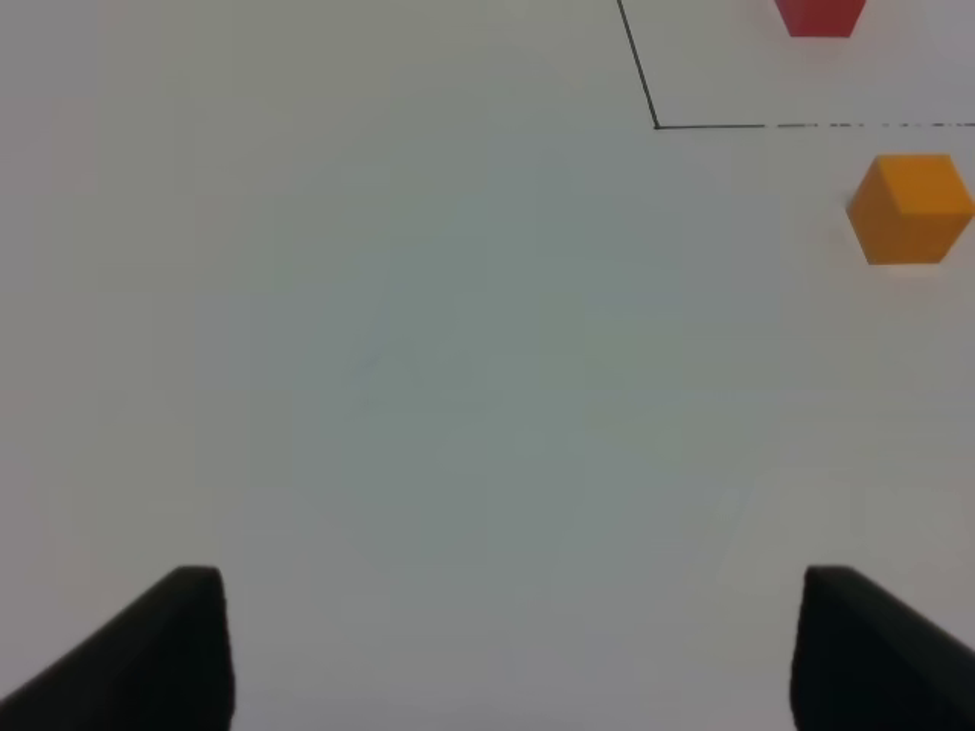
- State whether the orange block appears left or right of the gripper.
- Right.
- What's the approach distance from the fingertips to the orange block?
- 35.2 centimetres.
